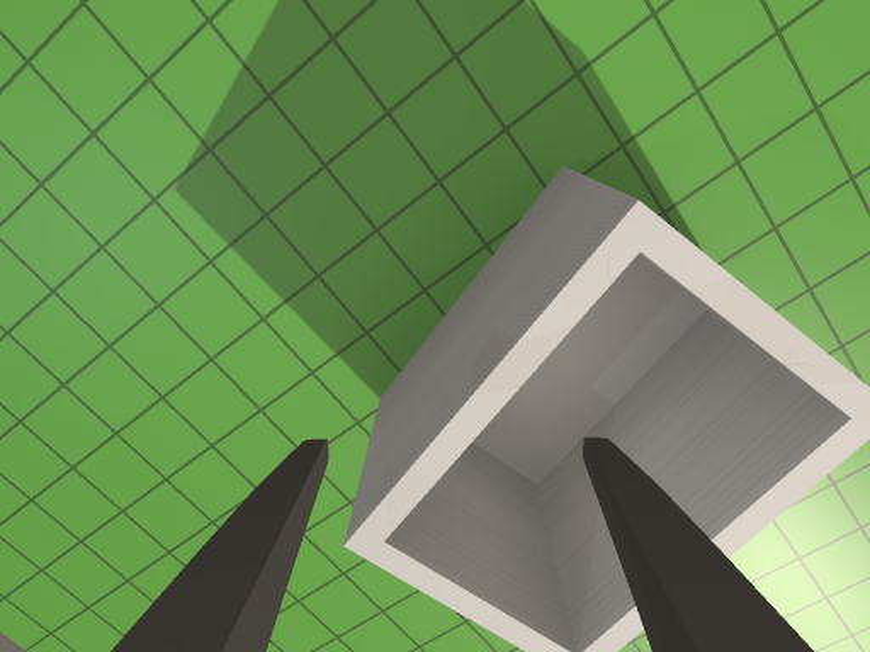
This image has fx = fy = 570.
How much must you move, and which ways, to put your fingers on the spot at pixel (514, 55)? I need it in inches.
right by 0.7 inches, up by 3.1 inches, forward by 3.7 inches

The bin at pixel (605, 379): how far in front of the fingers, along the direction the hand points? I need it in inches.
about 3.7 inches

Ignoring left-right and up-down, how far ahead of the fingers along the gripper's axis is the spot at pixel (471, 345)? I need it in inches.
about 1.8 inches

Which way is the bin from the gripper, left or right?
right

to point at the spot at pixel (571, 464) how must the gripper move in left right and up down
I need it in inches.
right by 1.7 inches, down by 2.3 inches

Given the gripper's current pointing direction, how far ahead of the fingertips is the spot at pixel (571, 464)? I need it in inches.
about 3.5 inches

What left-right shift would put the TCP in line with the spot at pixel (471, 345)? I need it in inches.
right by 0.2 inches

